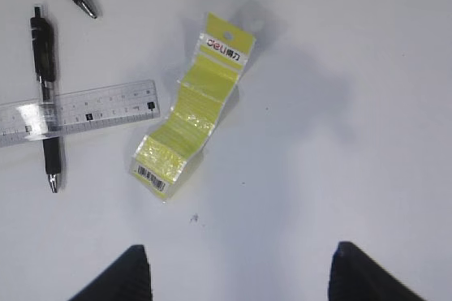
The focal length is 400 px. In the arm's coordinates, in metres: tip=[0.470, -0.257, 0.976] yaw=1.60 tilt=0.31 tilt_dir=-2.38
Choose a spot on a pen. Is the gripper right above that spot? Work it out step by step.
Pen: at (41, 28)
Spot straight below the gripper: (283, 157)
Gap right in the picture ~ -0.191 m
Gap up in the picture ~ 0.096 m
Picture right, in the arm's axes = (cos(yaw), sin(yaw)) = (cos(1.60), sin(1.60)) = (-0.029, 1.000)
Picture up, in the arm's axes = (-sin(yaw), cos(yaw)) = (-1.000, -0.029)
Move = gap right * picture right + gap up * picture up = -0.191 * (-0.029, 1.000) + 0.096 * (-1.000, -0.029) = (-0.090, -0.194) m
Target = tip + move = (0.470, -0.257) + (-0.090, -0.194) = (0.380, -0.451) m
Length of the move = sqrt((-0.090)**2 + (-0.194)**2) = 0.214 m
Lined up (within 0.02 m)? 0.214 >= 0.02, so no
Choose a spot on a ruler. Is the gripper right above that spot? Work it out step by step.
Ruler: at (13, 123)
Spot straight below the gripper: (283, 157)
Gap right in the picture ~ -0.226 m
Gap up in the picture ~ 0.022 m
Picture right, in the arm's axes = (cos(yaw), sin(yaw)) = (cos(1.60), sin(1.60)) = (-0.029, 1.000)
Picture up, in the arm's axes = (-sin(yaw), cos(yaw)) = (-1.000, -0.029)
Move = gap right * picture right + gap up * picture up = -0.226 * (-0.029, 1.000) + 0.022 * (-1.000, -0.029) = (-0.015, -0.227) m
Target = tip + move = (0.470, -0.257) + (-0.015, -0.227) = (0.455, -0.484) m
Length of the move = sqrt((-0.015)**2 + (-0.227)**2) = 0.227 m
Lined up (within 0.02 m)? 0.227 >= 0.02, so no
